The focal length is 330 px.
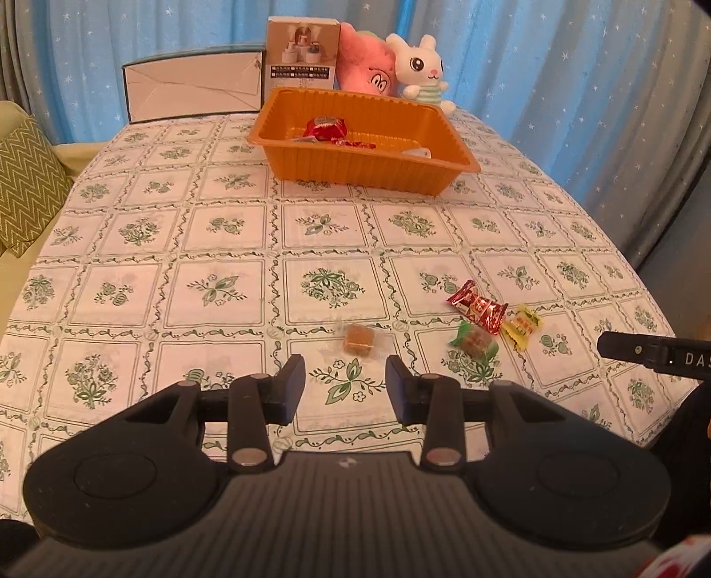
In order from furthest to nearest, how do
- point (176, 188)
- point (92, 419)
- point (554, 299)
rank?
point (176, 188)
point (554, 299)
point (92, 419)

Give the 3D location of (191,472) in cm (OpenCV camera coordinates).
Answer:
(-3.0, 3.7, 5.1)

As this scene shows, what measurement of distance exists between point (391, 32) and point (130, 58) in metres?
0.802

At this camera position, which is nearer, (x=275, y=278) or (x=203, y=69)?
(x=275, y=278)

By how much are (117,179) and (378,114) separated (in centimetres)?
40.9

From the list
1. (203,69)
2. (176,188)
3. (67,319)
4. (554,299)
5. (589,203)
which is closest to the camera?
(67,319)

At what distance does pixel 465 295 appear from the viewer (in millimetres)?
281

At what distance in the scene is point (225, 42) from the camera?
0.704m

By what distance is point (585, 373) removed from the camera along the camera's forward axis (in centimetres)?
24.9

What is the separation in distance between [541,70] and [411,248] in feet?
2.797

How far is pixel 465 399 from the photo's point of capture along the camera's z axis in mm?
91

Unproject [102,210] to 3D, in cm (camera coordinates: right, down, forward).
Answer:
(-30.0, -8.7, 32.0)

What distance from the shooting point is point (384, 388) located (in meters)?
0.228

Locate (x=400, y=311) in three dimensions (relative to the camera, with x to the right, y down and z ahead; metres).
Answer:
(0.046, 0.026, 0.279)

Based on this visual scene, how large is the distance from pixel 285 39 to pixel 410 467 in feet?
2.107

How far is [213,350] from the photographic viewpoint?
23.0 cm

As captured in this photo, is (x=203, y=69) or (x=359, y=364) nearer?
(x=359, y=364)

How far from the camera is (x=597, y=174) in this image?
0.916 meters

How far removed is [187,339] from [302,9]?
86.6cm

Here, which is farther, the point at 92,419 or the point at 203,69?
the point at 203,69

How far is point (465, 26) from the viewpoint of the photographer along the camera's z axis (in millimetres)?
613

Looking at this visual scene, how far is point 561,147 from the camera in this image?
2.810 feet

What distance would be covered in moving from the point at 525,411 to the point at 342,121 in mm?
481
